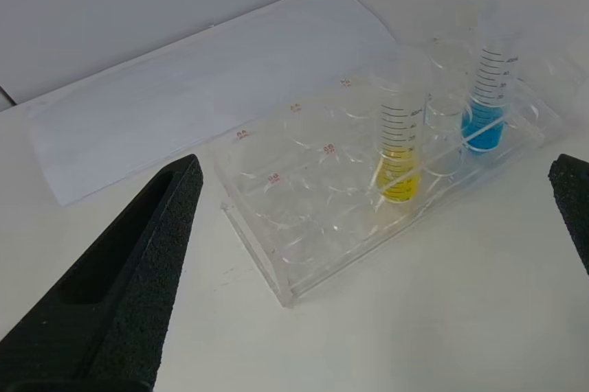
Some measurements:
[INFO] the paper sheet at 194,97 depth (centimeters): 36.3
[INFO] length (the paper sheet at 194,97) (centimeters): 30.8
